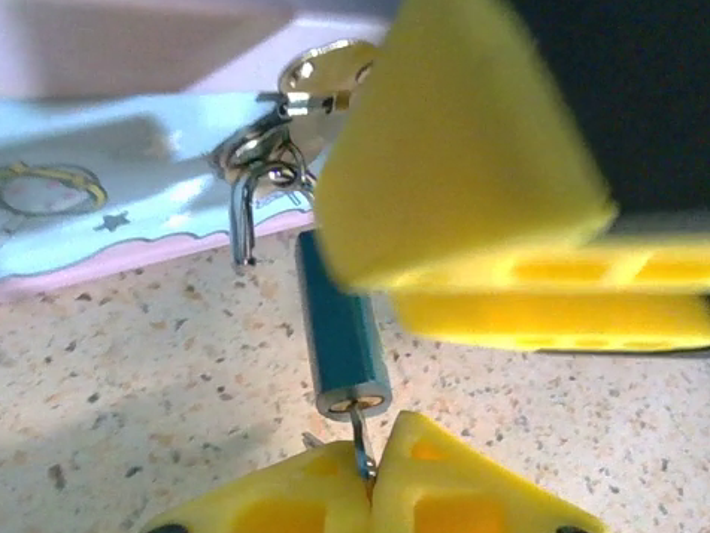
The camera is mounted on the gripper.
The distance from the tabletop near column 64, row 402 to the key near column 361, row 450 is 6.1 centimetres.
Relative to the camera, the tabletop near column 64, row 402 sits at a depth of 10.9 centimetres.
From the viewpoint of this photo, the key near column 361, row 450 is 8.2 centimetres away.
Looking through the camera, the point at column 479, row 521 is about 7.1 centimetres away.
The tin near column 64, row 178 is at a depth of 8.9 centimetres.
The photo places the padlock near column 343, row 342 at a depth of 8.8 centimetres.
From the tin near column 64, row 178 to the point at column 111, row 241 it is 2.6 centimetres.
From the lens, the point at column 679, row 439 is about 21.4 centimetres away.
